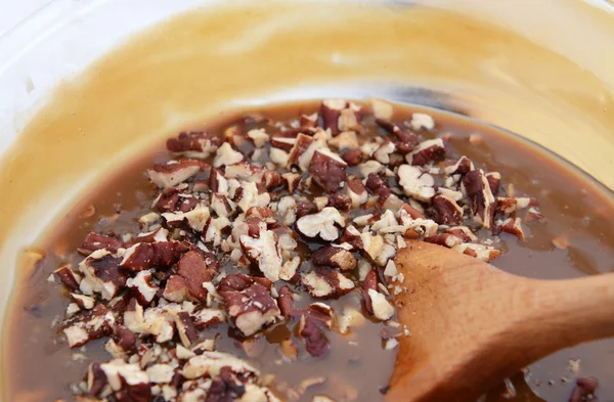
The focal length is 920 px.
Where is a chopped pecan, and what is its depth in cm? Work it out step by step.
Location: (151, 255)
Edge pixels: (121, 261), (184, 249)
Apparent span = √((184 − 121)² + (261 − 249)²) = 64 px
True span ≈ 1.4 cm
Distance = focal length × true span ÷ apparent span = 920 × 1.4 ÷ 64 = 20.1 cm
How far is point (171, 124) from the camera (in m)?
0.24
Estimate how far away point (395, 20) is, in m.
0.25
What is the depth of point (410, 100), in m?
0.25
